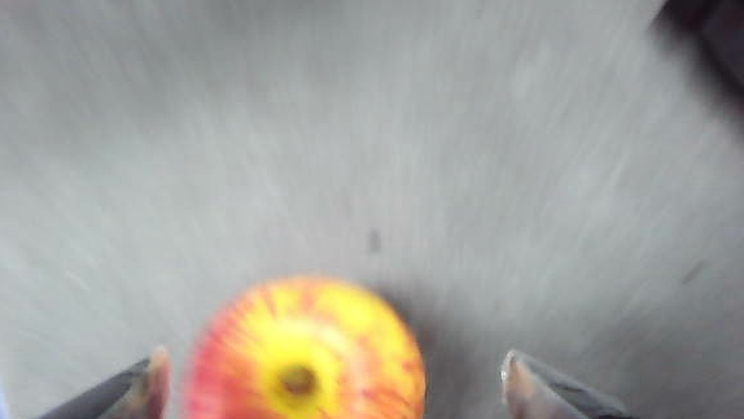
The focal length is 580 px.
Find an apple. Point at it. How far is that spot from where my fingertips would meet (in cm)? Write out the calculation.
Where the fingertips would meet: pixel (338, 369), depth ≈ 13.4 cm
Apple: pixel (305, 384), depth ≈ 15.5 cm
Ahead = object depth - fingertip depth = 15.5 - 13.4 = 2.1 cm
Right of the fingertips ≈ -0.9 cm
Down from the fingertips ≈ 0.8 cm
Total distance = √(ahead² + right² + down²) = √(2.1² + (-0.9)² + 0.8²) = 2.4 cm
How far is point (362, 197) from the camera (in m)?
0.233
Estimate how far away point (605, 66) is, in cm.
24.7
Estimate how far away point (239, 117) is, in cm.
24.3
